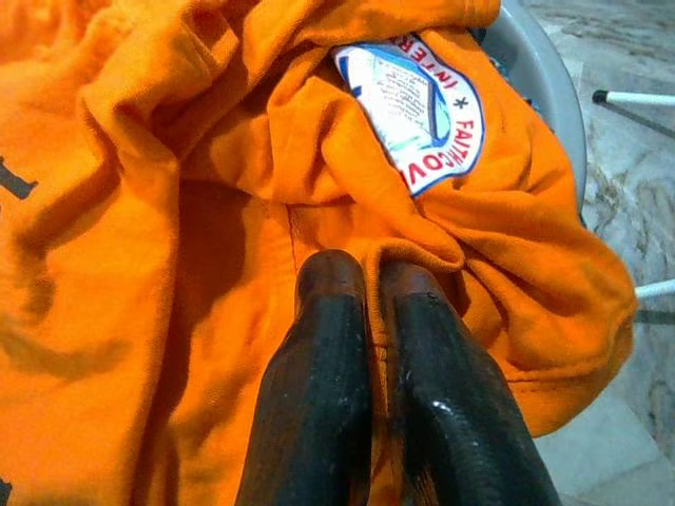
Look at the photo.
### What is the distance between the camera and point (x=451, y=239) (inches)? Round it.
4 inches

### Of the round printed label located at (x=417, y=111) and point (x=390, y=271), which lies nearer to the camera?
point (x=390, y=271)

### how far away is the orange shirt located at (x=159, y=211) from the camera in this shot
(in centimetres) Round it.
11 centimetres

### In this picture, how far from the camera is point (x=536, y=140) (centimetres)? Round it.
14 centimetres

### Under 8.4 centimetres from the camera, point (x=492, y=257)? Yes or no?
no

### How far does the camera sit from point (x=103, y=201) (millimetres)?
113 millimetres

